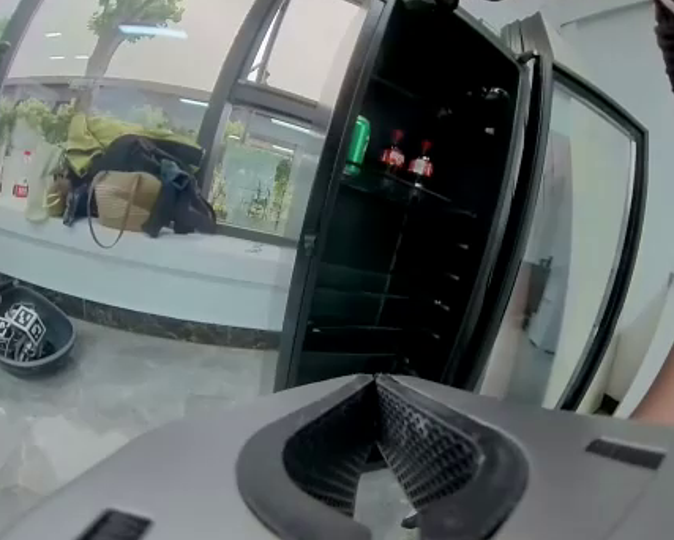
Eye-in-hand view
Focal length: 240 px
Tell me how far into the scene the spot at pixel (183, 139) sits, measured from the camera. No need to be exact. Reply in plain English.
The camera is 808 mm from the spot at pixel (183, 139).
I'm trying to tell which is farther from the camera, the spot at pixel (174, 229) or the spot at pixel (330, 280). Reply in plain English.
That would be the spot at pixel (174, 229).
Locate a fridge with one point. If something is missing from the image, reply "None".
(409, 229)
